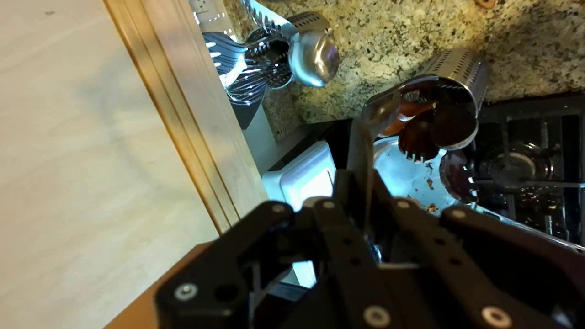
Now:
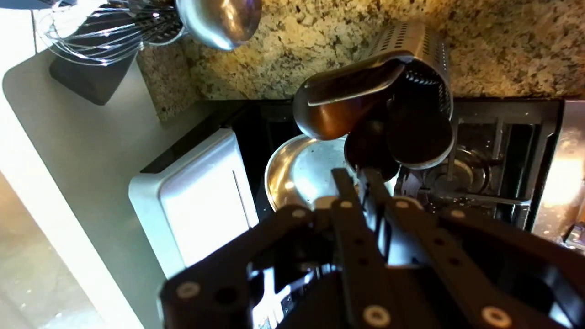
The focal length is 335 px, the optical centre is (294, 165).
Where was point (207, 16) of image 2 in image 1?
[307, 67]
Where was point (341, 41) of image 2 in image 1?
[402, 69]
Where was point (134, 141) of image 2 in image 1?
[261, 154]
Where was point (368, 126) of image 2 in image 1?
[417, 126]
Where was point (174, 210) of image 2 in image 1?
[292, 194]
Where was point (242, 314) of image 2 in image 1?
on the gripper
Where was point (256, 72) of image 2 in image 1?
[341, 99]
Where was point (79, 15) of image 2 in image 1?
[232, 77]
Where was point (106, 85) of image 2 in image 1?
[247, 117]
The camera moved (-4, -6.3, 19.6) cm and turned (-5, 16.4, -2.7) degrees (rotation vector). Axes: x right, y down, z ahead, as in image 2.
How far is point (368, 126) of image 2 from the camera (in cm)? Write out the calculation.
Same point in image 1: (417, 126)
Lens distortion: small
Corrected for the turn = (417, 126) rotated by (5, -16.4, 2.7) degrees = (319, 103)
Shift in x = 319 - 368 = -49 px
Pixels from centre = 319 - 294 = 25 px
Depth = (focal length * move right - pixels from centre * move ahead) / shift = (335 * (-4) - 25 * 19.6) / (-49) = (-1340 - 490) / (-49) = -1830 / (-49) = 37.3 cm
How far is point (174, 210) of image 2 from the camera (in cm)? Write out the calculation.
Same point in image 1: (292, 194)
Lens distortion: small
Corrected for the turn = (292, 194) rotated by (5, -16.4, 2.7) degrees = (193, 163)
Shift in y = 163 - 210 = -47 px
Pixels from centre = 163 - 165 = -2 px
Depth = (focal length * move down - pixels from centre * move ahead) / shift = (335 * (-6.3) - (-2) * 19.6) / (-47) = (-2110.5 - (-39.2)) / (-47) = -2071.3 / (-47) = 44.1 cm
